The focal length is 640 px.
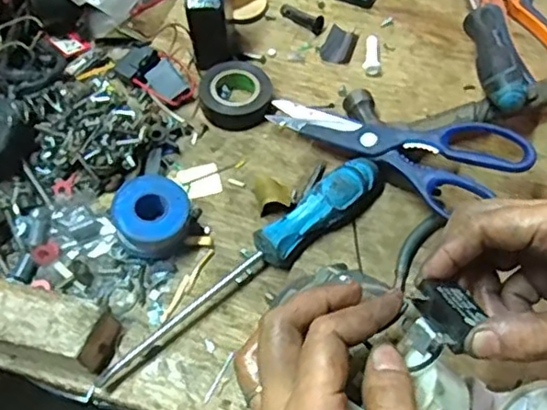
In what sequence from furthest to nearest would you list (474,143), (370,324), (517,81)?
(474,143) → (517,81) → (370,324)

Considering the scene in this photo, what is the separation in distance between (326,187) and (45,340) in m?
0.219

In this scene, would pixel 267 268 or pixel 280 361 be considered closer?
pixel 280 361

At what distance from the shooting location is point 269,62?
0.584 m

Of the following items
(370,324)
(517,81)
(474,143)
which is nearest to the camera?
(370,324)

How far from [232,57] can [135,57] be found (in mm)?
85

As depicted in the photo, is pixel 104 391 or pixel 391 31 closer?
pixel 104 391

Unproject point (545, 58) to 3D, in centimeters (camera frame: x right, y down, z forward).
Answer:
(25.2, -13.6, 57.3)

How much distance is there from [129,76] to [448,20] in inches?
12.00

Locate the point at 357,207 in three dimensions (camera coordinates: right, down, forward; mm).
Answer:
(64, 2, 488)

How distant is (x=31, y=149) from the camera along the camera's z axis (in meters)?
0.529

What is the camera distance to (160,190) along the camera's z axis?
0.474 meters

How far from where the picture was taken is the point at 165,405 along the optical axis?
0.433 metres

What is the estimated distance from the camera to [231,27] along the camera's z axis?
1.979 ft

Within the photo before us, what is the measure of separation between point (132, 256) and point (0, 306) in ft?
0.307

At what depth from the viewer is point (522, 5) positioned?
58.8 centimetres

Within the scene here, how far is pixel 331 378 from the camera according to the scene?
0.263m

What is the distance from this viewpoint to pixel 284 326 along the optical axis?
0.288 meters

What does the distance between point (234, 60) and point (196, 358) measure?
0.893 feet

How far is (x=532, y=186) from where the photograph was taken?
506 millimetres

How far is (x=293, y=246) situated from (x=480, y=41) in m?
0.242

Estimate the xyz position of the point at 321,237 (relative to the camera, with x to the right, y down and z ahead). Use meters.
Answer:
(0.037, 0.025, 0.487)

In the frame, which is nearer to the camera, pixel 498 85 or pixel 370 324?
pixel 370 324
